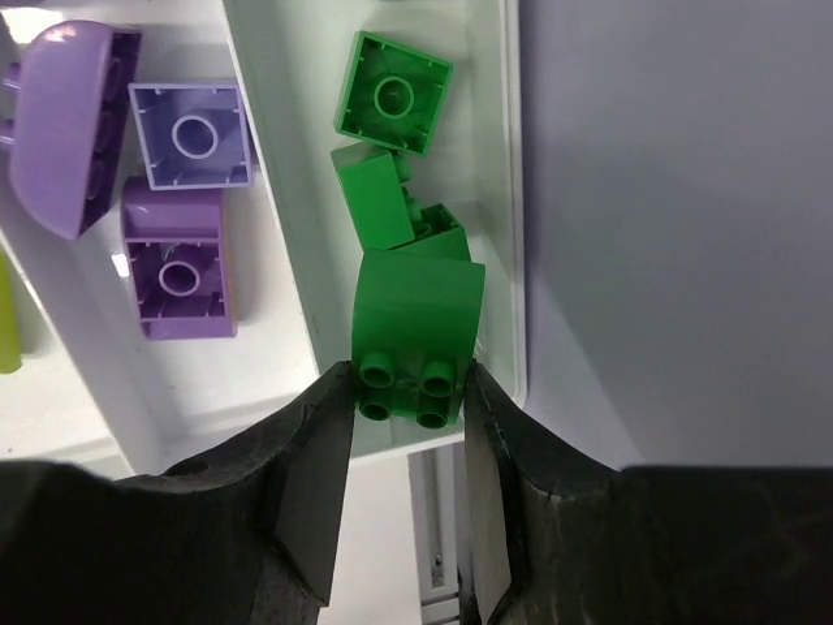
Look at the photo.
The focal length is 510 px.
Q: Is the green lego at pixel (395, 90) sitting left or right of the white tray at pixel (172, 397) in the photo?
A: right
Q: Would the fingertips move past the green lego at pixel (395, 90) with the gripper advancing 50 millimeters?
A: no
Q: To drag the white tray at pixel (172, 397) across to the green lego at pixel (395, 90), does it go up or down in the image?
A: up
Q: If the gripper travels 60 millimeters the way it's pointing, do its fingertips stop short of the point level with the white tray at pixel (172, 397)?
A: no
